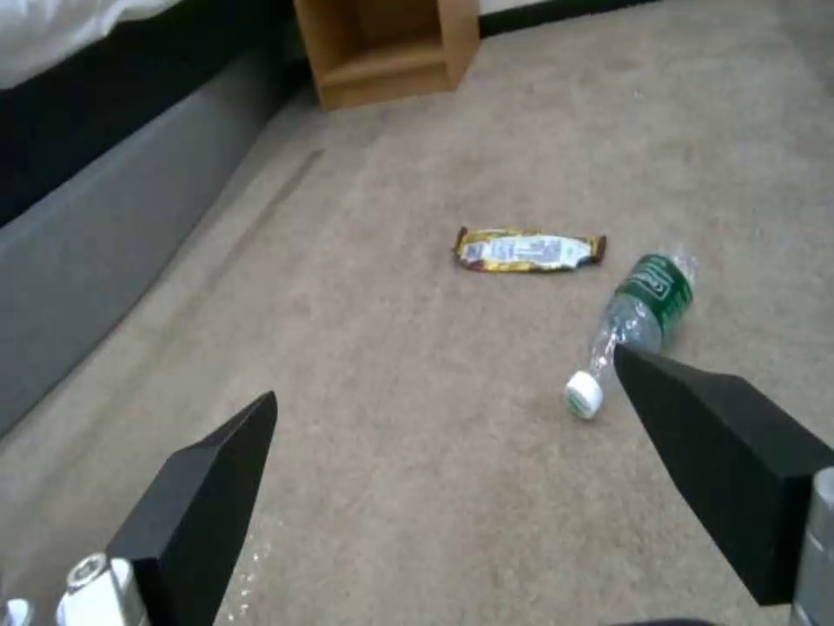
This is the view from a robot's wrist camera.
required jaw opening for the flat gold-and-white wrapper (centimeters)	5
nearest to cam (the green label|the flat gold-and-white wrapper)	green label
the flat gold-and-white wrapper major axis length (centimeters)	20
